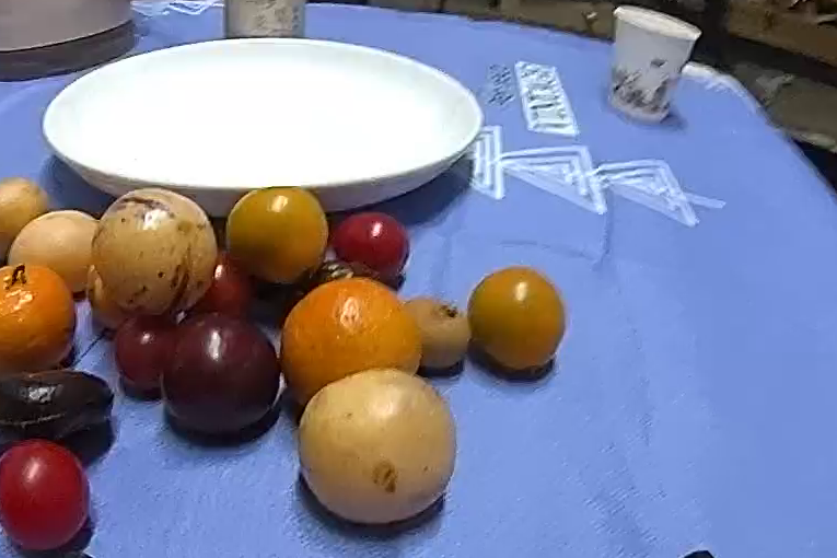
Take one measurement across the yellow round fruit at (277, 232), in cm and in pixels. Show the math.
True size ≈ 3.6 cm
Endpoints: (277, 187), (277, 282)
Size in pixels = 282 - 187 = 95 px
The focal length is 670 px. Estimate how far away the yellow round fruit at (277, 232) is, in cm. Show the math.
Depth = focal length * true size / size in pixels = 670 * 3.6 / 95 = 25.4 cm
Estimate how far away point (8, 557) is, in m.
0.175
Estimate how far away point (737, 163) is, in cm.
45.4
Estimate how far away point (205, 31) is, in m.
0.583
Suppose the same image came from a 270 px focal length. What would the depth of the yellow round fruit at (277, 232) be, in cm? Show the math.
Depth = focal length * true size / size in pixels = 270 * 3.6 / 95 = 10.2 cm
